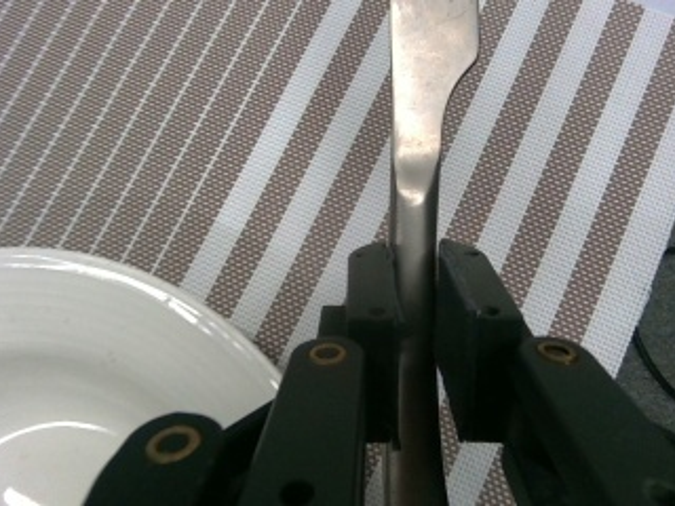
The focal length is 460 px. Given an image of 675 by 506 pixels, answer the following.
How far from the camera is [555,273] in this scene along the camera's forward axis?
6.06 inches

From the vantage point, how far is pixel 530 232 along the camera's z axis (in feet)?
0.516

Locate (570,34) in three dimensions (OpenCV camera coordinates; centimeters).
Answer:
(8.9, -8.3, 16.8)

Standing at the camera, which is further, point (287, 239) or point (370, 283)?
point (287, 239)

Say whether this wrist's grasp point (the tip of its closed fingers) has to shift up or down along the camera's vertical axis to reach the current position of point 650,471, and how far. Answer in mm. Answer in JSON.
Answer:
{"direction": "down", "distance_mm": 17}

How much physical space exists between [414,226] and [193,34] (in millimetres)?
146

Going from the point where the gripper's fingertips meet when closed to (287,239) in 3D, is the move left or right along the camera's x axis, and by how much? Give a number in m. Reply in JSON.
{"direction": "left", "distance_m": 0.035}

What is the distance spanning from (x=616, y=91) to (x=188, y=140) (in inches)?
6.38

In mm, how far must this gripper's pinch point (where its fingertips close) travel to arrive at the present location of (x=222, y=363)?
57

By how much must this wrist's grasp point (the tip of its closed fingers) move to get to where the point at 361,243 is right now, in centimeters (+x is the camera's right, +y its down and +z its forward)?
(-0.8, -1.0, 5.3)

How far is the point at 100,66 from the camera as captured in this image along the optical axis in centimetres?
19.1

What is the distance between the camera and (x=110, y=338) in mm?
138

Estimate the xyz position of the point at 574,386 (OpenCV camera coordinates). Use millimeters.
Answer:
(32, 18, 60)

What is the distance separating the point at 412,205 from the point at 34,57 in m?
0.186

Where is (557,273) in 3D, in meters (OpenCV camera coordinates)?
(0.077, 0.007, 0.154)

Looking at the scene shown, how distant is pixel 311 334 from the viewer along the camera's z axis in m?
0.161

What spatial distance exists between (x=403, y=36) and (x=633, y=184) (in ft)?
0.366

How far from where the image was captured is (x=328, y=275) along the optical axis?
0.164m

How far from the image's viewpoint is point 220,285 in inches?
6.64

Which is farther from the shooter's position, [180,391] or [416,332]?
[180,391]

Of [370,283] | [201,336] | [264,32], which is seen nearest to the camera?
[370,283]

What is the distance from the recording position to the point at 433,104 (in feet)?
0.308

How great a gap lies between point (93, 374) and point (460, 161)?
14.0 centimetres

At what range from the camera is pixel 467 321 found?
0.243 feet

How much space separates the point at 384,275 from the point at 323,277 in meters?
0.079

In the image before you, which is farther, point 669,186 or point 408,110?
point 669,186

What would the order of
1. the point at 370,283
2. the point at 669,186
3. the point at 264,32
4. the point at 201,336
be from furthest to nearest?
the point at 264,32, the point at 669,186, the point at 201,336, the point at 370,283
